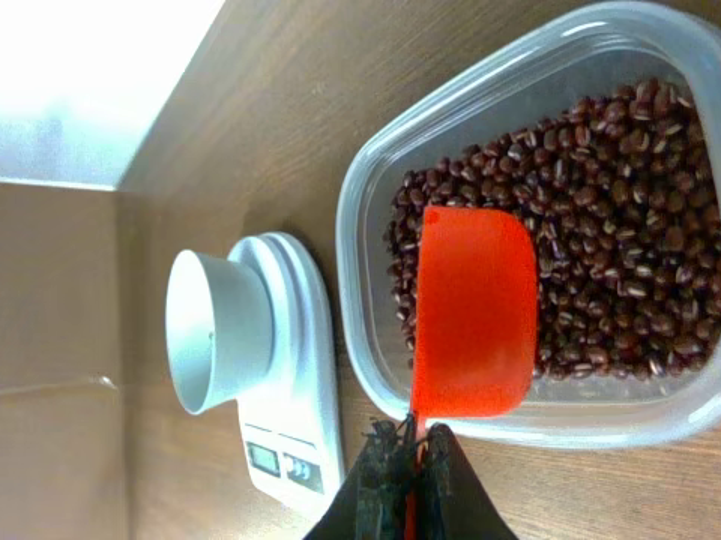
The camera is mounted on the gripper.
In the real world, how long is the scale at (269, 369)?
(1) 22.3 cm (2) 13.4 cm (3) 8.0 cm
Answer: 1
